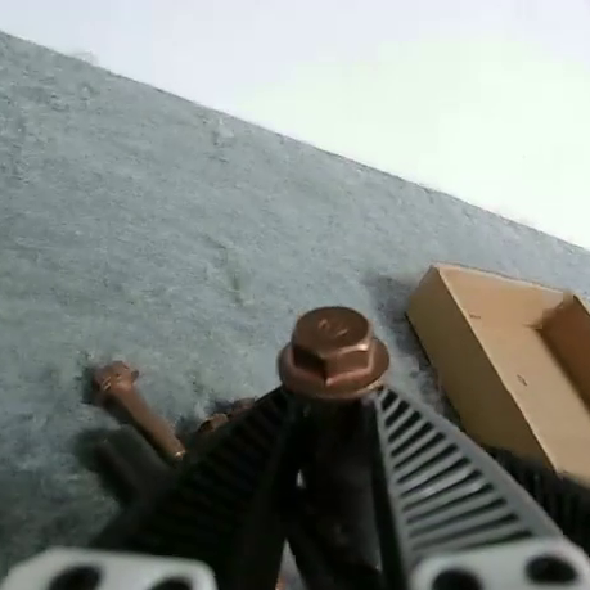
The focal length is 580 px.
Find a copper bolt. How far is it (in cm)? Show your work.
Position in the image: (334, 351)
Endpoints: (292, 334), (381, 379)
Size in pixels = √((381 − 292)² + (379 − 334)²) = 100 px
True size ≈ 2.0 cm
Depth = focal length × true size ÷ size in pixels = 580 × 2.0 ÷ 100 = 11.6 cm
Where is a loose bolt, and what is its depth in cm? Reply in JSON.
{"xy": [133, 402], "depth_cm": 23.6}
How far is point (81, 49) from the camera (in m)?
0.39
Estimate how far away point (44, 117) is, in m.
0.33
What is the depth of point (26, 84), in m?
0.35
